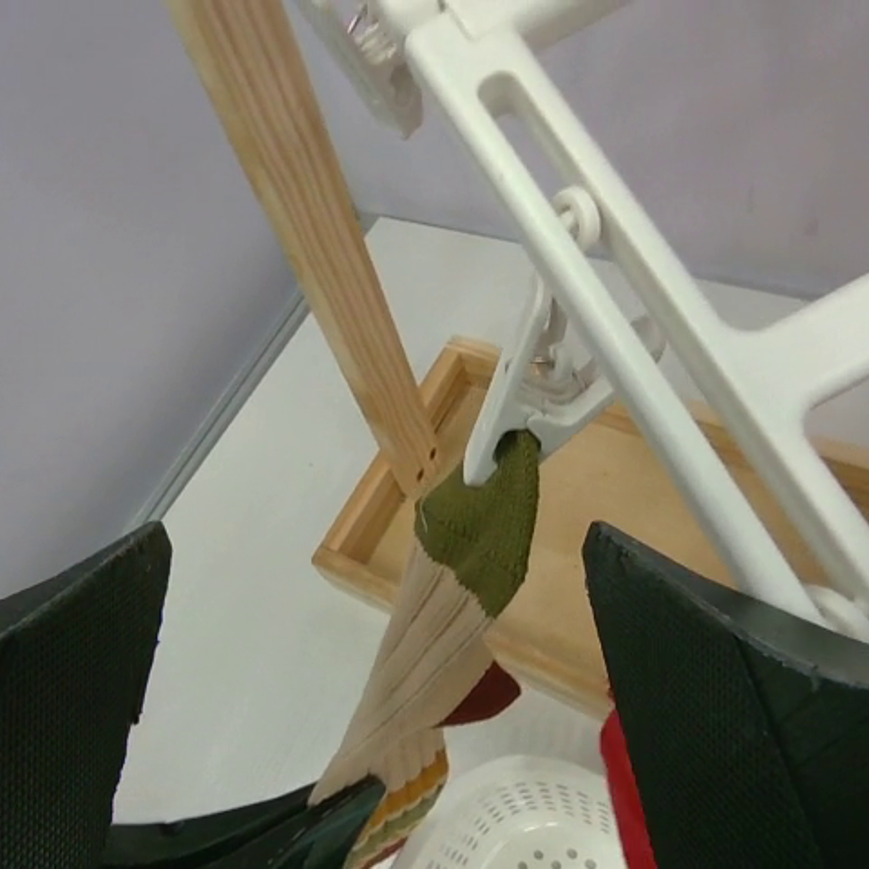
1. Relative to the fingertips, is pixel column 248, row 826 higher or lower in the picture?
lower
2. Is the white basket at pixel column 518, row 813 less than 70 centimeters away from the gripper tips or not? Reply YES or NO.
YES
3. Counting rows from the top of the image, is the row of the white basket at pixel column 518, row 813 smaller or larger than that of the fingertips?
larger
